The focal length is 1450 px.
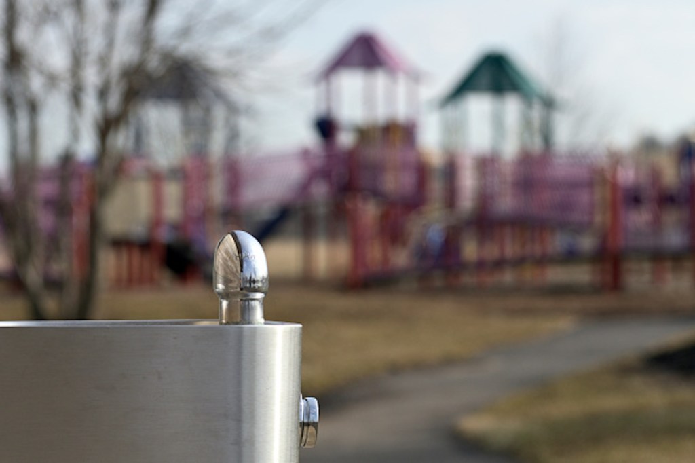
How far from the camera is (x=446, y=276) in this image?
2788 cm

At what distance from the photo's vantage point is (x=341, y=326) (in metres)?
16.7

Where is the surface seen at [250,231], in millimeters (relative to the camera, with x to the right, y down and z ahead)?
(-1894, -7, 28312)

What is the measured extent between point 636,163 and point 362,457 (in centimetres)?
2093

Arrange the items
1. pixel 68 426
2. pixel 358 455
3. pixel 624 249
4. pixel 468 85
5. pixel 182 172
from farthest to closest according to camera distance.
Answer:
pixel 468 85
pixel 182 172
pixel 624 249
pixel 358 455
pixel 68 426

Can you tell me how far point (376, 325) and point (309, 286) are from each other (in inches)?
339

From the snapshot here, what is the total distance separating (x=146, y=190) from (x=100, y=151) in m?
14.2

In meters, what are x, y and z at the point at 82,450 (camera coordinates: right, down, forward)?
(-0.39, 0.32, 2.12)

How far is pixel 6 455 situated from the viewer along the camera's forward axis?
2137 millimetres

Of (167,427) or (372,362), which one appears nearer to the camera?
(167,427)

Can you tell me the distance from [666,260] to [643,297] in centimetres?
804

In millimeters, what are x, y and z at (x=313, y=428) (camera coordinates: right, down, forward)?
(-55, 321, 2352)

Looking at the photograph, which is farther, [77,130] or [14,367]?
[77,130]

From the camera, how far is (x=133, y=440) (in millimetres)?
2133

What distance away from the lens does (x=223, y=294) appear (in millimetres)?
2295

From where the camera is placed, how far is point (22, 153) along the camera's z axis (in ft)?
46.5

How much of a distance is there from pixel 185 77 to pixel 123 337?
440 inches

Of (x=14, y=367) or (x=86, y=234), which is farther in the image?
(x=86, y=234)

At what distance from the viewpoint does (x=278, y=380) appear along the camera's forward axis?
87.5 inches

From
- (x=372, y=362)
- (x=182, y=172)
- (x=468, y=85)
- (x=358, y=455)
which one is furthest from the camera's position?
(x=468, y=85)

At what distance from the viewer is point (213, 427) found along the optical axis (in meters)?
2.16

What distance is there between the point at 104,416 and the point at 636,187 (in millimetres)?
25536

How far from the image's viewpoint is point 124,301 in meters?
19.6
